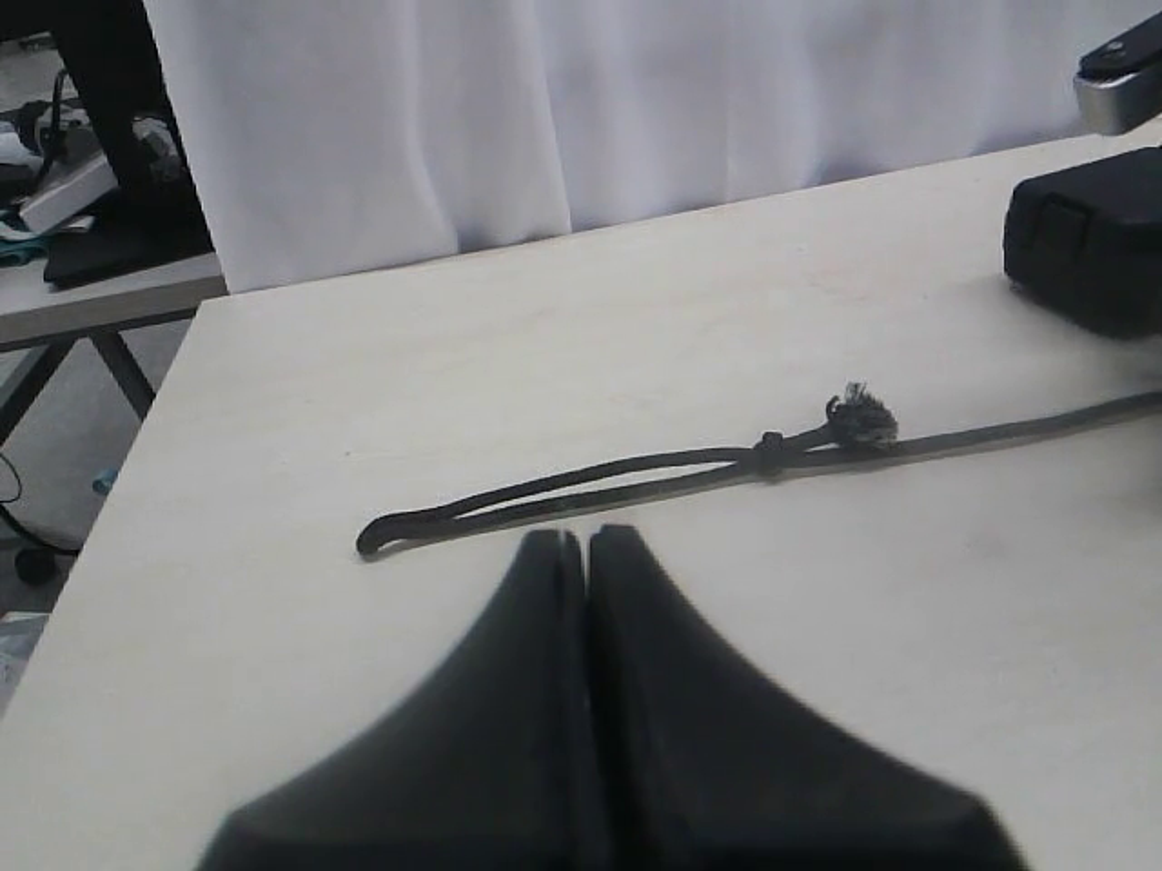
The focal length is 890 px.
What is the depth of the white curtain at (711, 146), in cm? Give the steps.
Physical size ≈ 62.3 cm
Edges: (184, 146), (1017, 146)
Size in pixels = 1017 - 184 = 833 px
Depth = focal length × physical size / size in pixels = 890 × 62.3 / 833 = 66.6 cm
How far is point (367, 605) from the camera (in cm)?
39.1
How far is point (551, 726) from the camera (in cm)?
7.0
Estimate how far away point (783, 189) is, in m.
0.70
